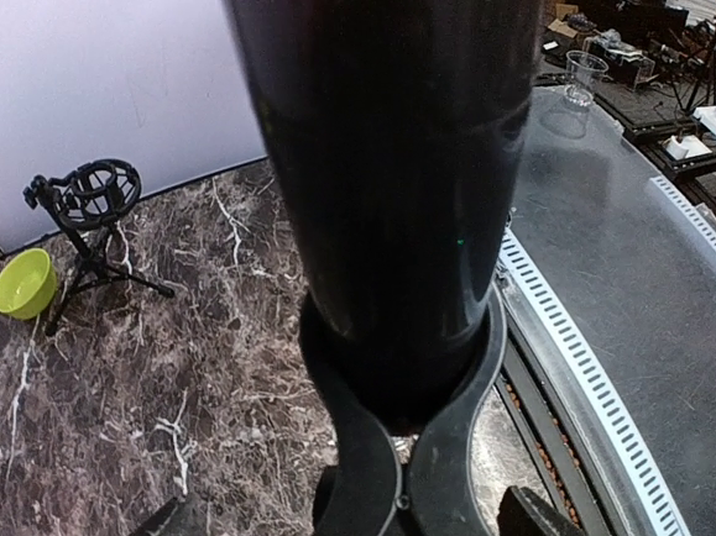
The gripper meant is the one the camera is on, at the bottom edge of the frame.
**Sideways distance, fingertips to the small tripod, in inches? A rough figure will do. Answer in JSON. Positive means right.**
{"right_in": -11}

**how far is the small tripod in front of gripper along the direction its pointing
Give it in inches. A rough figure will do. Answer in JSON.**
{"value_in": 13}

